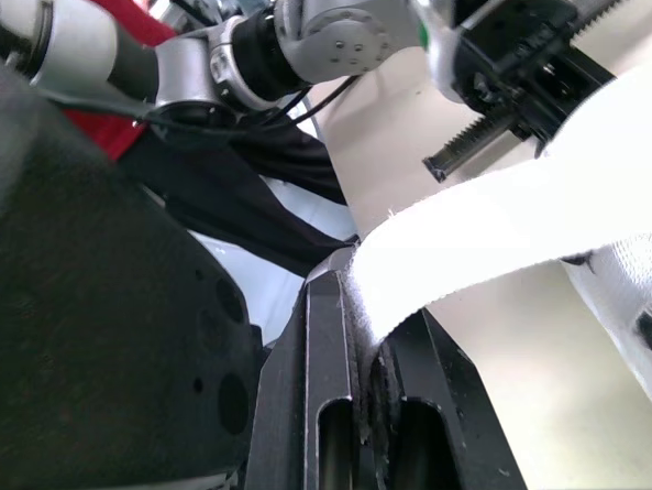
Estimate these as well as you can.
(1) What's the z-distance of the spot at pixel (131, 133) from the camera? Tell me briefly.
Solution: Roughly 61.1 centimetres from the viewpoint.
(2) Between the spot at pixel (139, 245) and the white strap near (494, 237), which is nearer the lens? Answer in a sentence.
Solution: The closer one is the white strap near (494, 237).
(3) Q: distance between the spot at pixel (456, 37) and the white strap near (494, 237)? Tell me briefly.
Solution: Just about 15.2 centimetres.
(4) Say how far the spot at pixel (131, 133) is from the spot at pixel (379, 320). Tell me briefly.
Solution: Estimated: 63.8 centimetres.
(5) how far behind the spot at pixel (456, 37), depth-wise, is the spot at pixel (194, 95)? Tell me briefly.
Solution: Looks like 10.5 centimetres.
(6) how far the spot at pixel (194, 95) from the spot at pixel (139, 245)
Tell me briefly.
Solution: About 13.4 centimetres.
